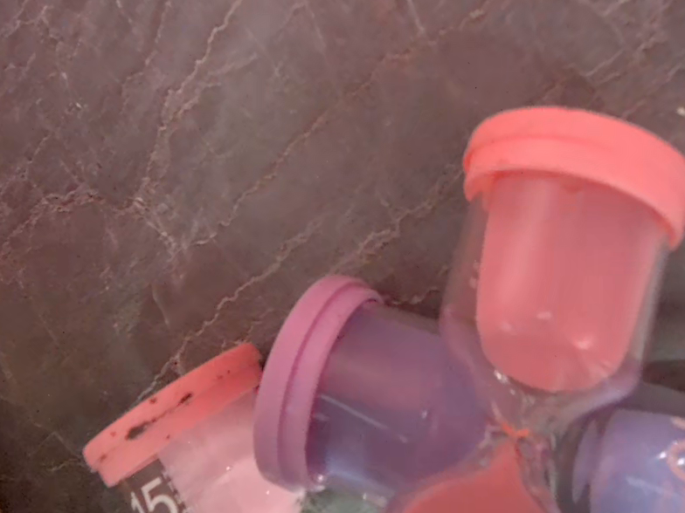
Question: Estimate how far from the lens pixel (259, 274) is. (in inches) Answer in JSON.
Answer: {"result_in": 7}

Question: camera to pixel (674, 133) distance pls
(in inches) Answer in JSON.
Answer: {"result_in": 4}

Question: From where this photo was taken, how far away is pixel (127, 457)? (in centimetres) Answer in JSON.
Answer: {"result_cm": 14}

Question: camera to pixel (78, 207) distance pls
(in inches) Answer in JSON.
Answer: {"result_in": 8}

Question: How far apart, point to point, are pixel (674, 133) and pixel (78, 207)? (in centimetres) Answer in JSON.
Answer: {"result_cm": 17}

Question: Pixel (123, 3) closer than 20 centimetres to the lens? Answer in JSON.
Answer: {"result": true}

